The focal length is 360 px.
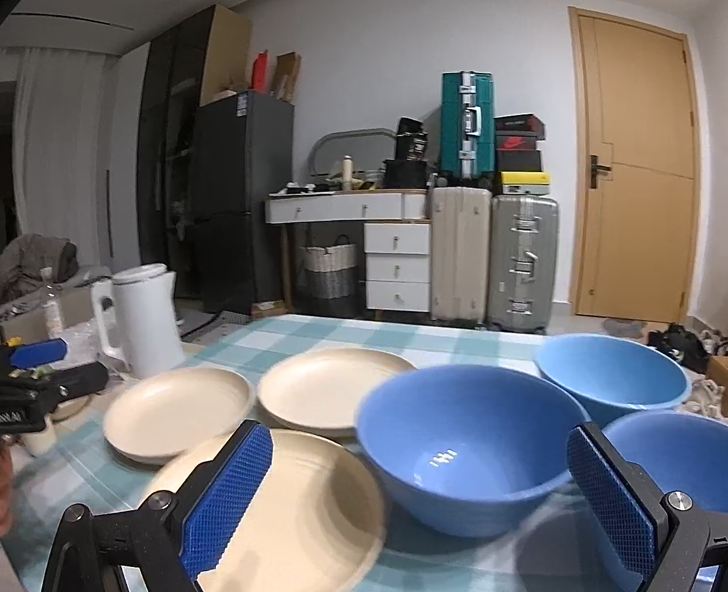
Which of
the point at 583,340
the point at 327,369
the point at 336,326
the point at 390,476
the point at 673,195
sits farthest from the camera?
the point at 673,195

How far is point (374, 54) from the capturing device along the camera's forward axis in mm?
2334

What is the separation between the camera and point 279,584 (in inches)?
7.81

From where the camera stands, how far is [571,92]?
194.0 centimetres

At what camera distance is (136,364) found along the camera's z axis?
725 millimetres

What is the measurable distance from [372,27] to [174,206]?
7.129 feet

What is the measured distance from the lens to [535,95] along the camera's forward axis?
2.041 metres

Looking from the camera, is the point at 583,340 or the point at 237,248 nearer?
the point at 583,340

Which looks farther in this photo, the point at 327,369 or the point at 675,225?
the point at 675,225

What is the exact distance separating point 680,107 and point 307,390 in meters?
3.207

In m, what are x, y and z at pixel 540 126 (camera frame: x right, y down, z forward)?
(1.058, -1.096, 1.859)

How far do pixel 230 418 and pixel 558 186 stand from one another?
2.491 meters

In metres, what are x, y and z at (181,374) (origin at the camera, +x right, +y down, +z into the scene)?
(-0.286, 0.113, 0.490)

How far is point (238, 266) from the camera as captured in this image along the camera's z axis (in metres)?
2.483

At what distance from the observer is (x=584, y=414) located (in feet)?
0.759

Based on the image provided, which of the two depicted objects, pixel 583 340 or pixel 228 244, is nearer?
pixel 583 340

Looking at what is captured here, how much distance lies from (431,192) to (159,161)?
244.3cm

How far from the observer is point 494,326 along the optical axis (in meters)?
2.026

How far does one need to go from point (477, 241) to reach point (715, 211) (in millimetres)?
2010

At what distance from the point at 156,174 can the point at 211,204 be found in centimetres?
90.5

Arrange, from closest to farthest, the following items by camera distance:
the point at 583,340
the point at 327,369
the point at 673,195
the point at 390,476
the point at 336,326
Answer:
the point at 390,476, the point at 583,340, the point at 327,369, the point at 336,326, the point at 673,195

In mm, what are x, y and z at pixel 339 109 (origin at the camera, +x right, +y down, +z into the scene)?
(-240, -1462, 2534)

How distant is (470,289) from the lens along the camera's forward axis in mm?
2024
